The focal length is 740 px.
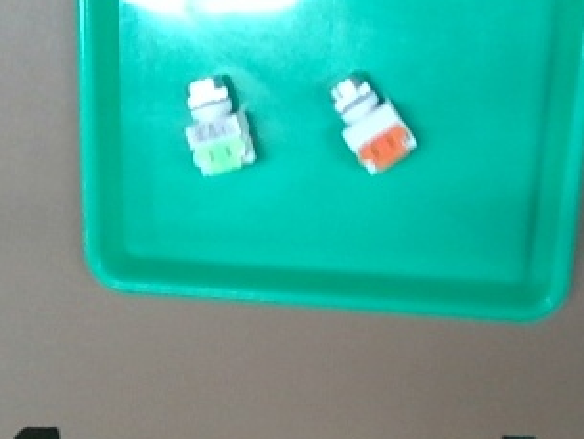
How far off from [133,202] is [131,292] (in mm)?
65

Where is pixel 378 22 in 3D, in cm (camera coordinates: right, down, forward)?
(5.8, -13.1, 48.9)

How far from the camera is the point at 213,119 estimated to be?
493mm

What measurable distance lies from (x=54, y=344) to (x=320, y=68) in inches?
11.60

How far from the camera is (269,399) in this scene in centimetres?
57.3

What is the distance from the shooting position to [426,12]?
483 millimetres

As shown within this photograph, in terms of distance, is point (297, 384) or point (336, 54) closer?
point (336, 54)

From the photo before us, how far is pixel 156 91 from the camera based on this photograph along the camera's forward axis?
0.521m

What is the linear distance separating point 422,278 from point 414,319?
33 mm

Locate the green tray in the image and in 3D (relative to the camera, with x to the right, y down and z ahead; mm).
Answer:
(332, 269), at (30, 36, 539)

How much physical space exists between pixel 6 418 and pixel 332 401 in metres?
0.262

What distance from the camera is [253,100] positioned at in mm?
514

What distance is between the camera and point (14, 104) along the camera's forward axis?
53.6cm

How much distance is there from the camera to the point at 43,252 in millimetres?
564

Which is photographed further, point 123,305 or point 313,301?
point 123,305

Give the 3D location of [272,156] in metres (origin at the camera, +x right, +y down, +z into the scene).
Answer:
(-0.013, -0.045, 0.523)

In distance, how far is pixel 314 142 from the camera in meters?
0.516

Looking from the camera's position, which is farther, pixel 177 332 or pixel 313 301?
pixel 177 332
